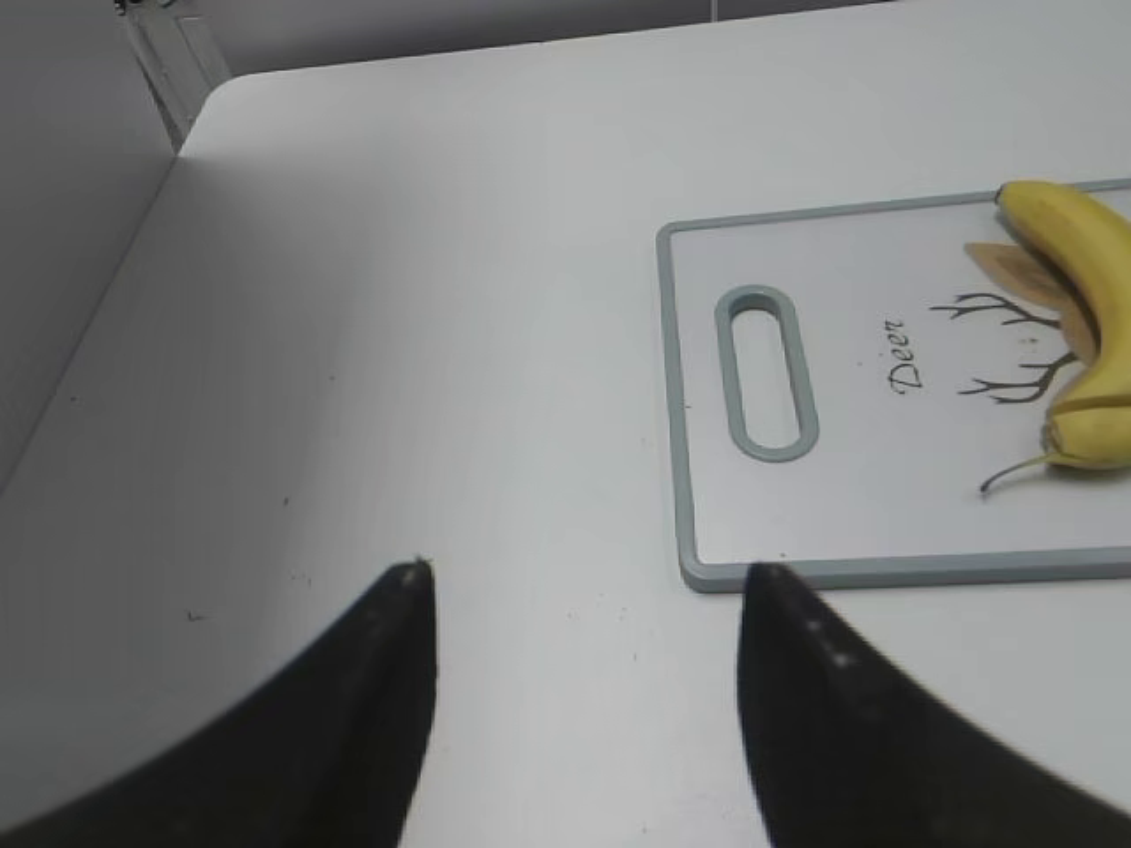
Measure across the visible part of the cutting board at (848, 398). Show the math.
Real size ≈ 17.4 cm
Edge pixels: (668, 410), (1063, 384)
Size in the image = √((1063 - 668)² + (410 - 384)²) = 396 px
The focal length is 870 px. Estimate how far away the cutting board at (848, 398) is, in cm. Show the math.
Distance from the camera = focal length · real size / size in the image = 870 · 17.4 / 396 = 38.2 cm
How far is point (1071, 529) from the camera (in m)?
0.347
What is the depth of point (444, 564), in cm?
38.1
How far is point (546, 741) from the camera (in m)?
0.327
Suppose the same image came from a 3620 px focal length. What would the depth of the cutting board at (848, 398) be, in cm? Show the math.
Distance from the camera = focal length · real size / size in the image = 3620 · 17.4 / 396 = 159.1 cm
